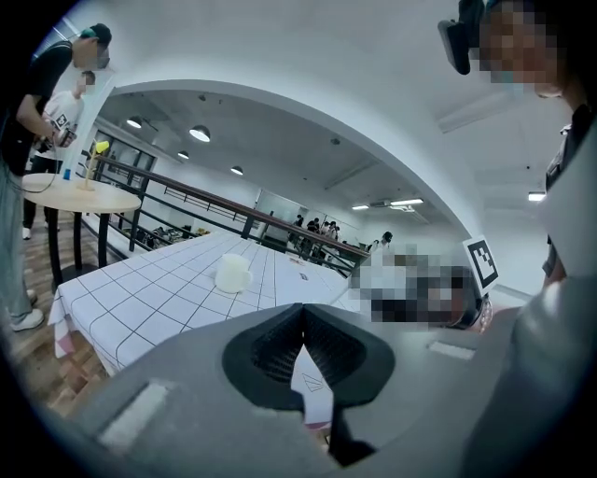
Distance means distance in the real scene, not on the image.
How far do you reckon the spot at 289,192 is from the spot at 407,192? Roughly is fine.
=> 435 cm
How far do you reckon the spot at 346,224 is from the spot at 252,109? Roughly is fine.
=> 496 cm
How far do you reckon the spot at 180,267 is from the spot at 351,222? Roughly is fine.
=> 576 cm
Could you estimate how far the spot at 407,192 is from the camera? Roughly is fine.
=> 371 cm
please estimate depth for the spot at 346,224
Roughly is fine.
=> 547 cm
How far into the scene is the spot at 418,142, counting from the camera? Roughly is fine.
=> 138 cm
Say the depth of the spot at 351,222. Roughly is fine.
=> 553 cm
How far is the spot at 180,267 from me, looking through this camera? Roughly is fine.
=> 35 cm
